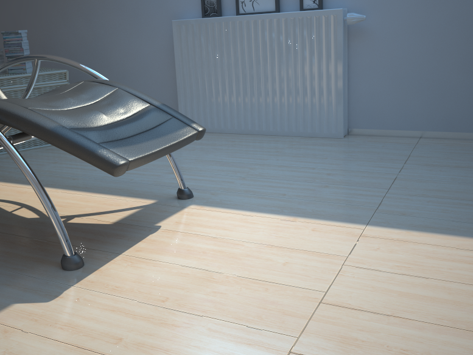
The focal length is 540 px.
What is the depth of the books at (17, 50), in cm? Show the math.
Endpoints: (13, 31), (20, 74)
True span: about 30.7 cm
Span in pixels = sqrt((20 - 13)^2 + (74 - 31)^2) = 44 px
Depth = focal length * true span / span in pixels = 540 * 30.7 / 44 = 376.8 cm
